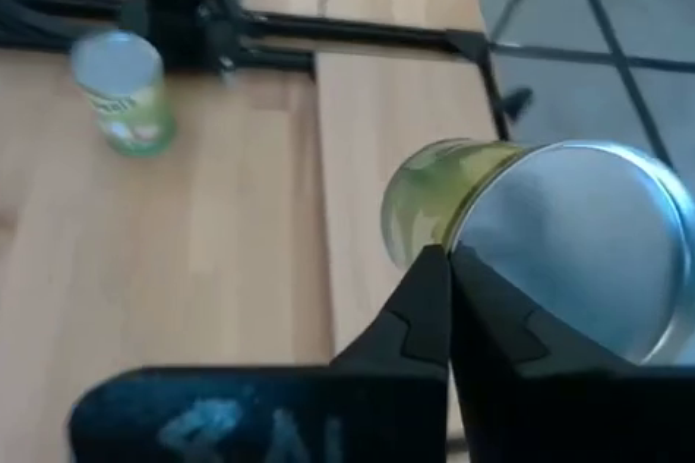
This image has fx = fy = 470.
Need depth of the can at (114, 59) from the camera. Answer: 405 millimetres
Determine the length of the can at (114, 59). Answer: 118 millimetres
